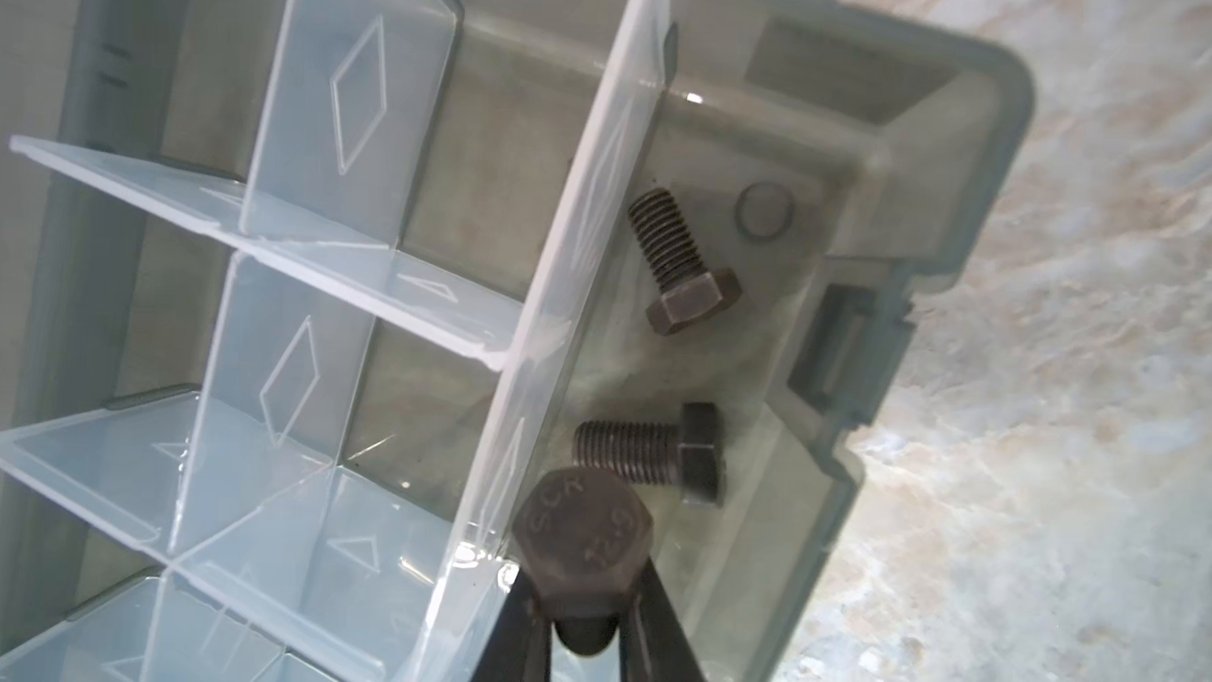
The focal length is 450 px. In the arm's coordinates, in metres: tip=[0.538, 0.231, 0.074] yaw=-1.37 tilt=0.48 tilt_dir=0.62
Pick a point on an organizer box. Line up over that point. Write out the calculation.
Organizer box: pixel (1005, 102)
Spot straight below the gripper: (578, 568)
Gap right in the picture ≈ 0.075 m
Gap up in the picture ≈ 0.085 m
Picture right, in the arm's axes = (cos(yaw), sin(yaw)) = (cos(-1.37), sin(-1.37)) = (0.199, -0.980)
Picture up, in the arm's axes = (-sin(yaw), cos(yaw)) = (0.980, 0.199)
Move = gap right × picture right + gap up × picture up = 0.075 × (0.199, -0.980) + 0.085 × (0.980, 0.199) = (0.098, -0.057) m
New position = tip + move = (0.538, 0.231) + (0.098, -0.057) = (0.636, 0.174) m
Length of the move = √(0.098² + (-0.057)²) = 0.113 m
Already lined up (within 0.02 m)? 0.113 ≥ 0.02, so no
